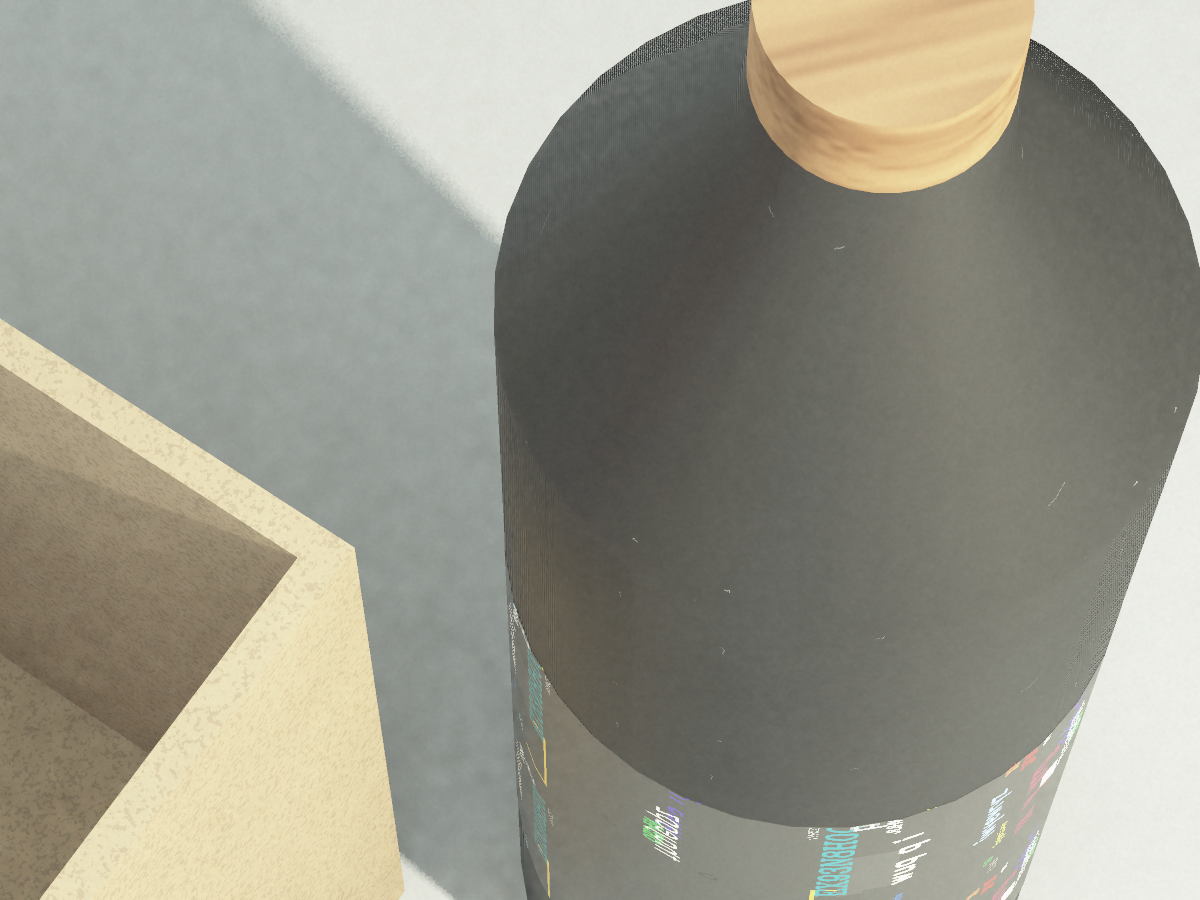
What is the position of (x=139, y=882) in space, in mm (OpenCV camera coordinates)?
(-63, 59, 561)

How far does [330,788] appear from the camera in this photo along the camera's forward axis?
24.76 inches

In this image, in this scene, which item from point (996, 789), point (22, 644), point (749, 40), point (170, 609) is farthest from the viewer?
point (22, 644)

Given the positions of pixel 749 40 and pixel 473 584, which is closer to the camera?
pixel 749 40

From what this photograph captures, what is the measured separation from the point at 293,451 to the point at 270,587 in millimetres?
169

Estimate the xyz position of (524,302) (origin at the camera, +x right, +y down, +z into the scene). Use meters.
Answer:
(-0.009, -0.018, 0.500)

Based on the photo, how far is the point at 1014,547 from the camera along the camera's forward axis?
0.488m

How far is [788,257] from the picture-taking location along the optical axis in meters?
0.458

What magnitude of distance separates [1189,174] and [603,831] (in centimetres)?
22.8

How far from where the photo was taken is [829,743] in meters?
0.530

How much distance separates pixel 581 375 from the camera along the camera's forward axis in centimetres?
49.0

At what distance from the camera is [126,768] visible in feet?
2.381

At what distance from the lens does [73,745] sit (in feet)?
2.386

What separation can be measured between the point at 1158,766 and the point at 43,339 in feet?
0.715

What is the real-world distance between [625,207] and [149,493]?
12.6 cm

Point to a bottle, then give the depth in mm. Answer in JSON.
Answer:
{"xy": [826, 449], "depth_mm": 474}

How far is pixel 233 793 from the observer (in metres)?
0.579

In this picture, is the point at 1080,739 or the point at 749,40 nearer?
the point at 749,40
